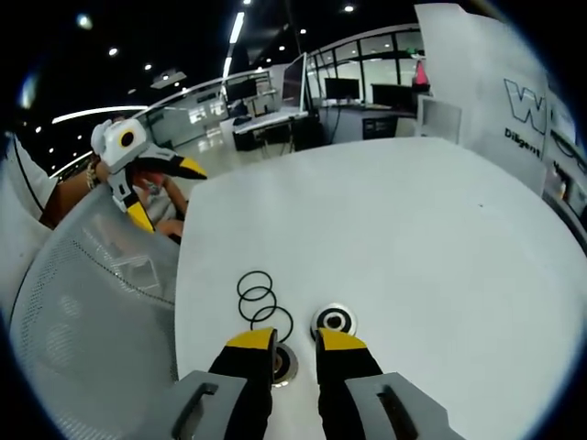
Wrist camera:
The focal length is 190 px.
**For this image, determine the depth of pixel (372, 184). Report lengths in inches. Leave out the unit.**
14.6

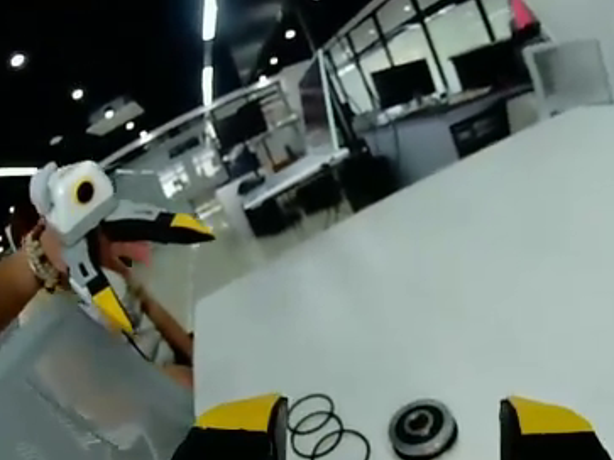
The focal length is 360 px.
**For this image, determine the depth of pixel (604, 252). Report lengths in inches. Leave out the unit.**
10.0

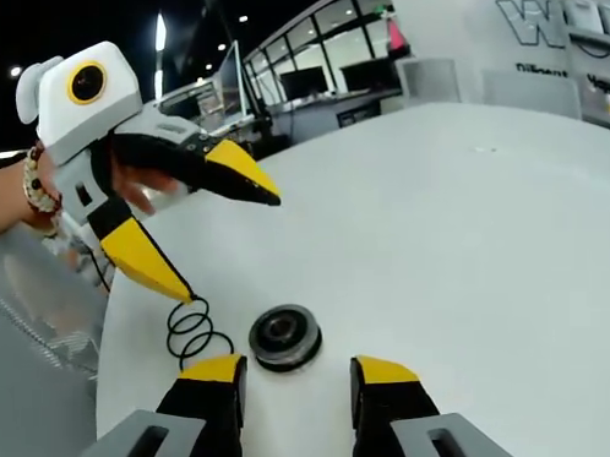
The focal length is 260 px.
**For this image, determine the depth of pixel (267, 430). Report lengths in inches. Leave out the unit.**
4.1

